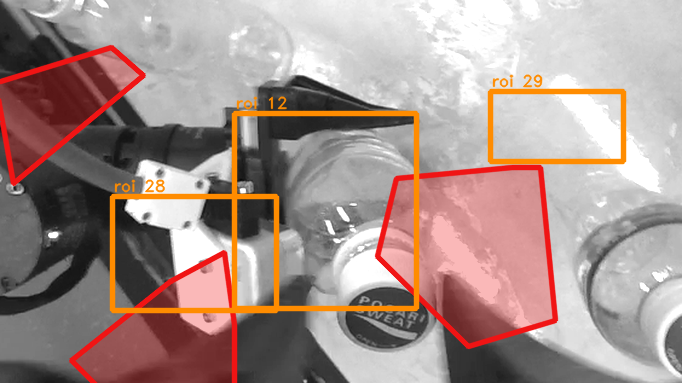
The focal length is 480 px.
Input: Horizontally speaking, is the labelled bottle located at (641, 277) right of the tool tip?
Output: Yes.
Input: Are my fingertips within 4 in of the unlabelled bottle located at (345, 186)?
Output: Yes.
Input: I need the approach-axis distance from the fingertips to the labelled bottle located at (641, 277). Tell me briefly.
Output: The approach-axis offset between the TCP and the labelled bottle located at (641, 277) is 0.7 in.
